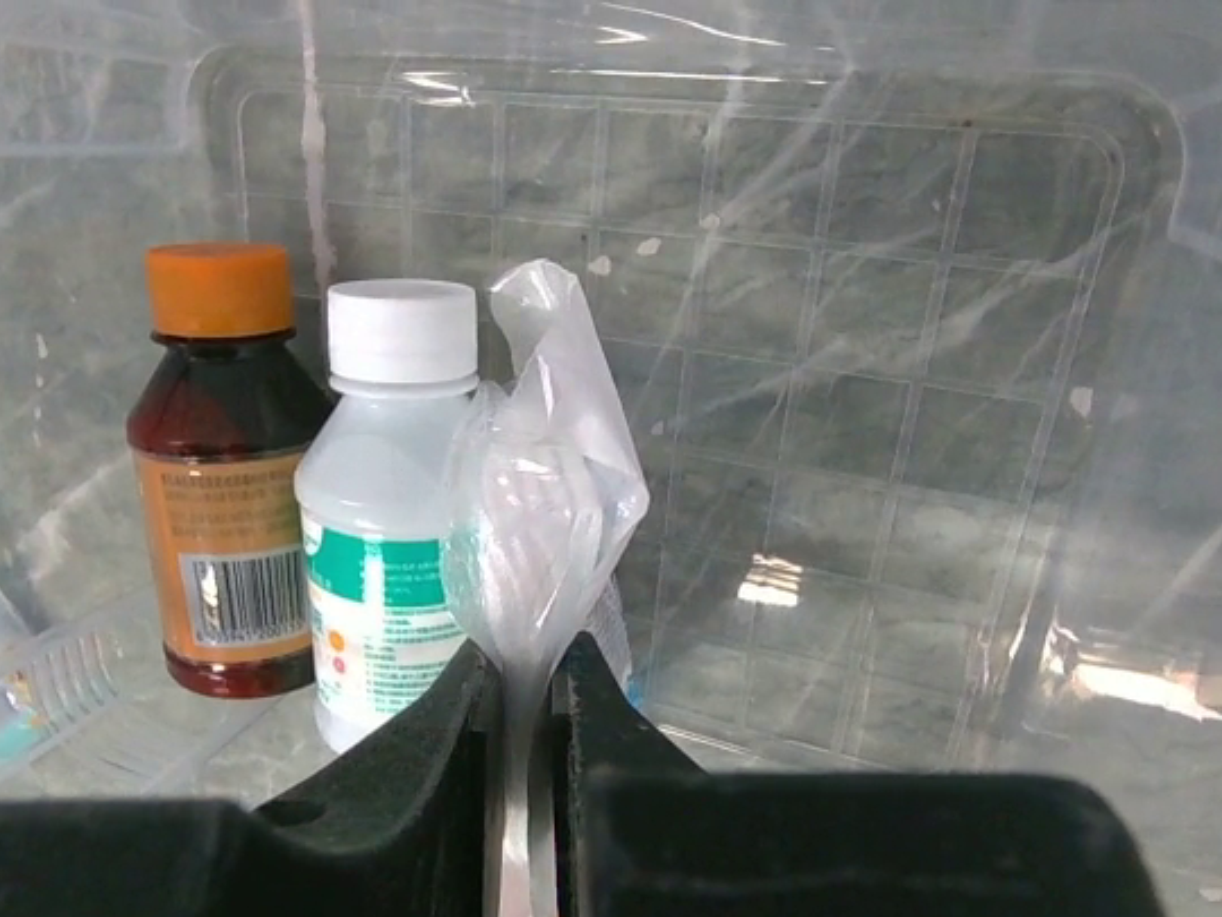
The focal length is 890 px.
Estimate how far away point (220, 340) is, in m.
0.178
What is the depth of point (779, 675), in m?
0.200
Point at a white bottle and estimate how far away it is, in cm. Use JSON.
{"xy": [403, 333], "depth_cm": 16.2}
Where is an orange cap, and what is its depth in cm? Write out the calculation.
Position in the image: (211, 288)
Edge pixels: (150, 290), (290, 290)
Size in pixels = 290 - 150 = 140 px
Actual size ≈ 2.7 cm
Depth = focal length · actual size / size in pixels = 890 · 2.7 / 140 = 17.2 cm
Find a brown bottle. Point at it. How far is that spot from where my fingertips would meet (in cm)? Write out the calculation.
Where the fingertips would meet: at (555, 637), depth ≈ 14.9 cm
Brown bottle: at (222, 424), depth ≈ 18.0 cm
Ahead = object depth - fingertip depth = 18.0 - 14.9 = 3.1 cm
Right of the fingertips ≈ -6.8 cm
Down from the fingertips ≈ -4.0 cm
Distance = √(ahead² + right² + down²) = √(3.1² + (-6.8)² + (-4.0)²) = 8.5 cm
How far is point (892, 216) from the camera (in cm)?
15.7
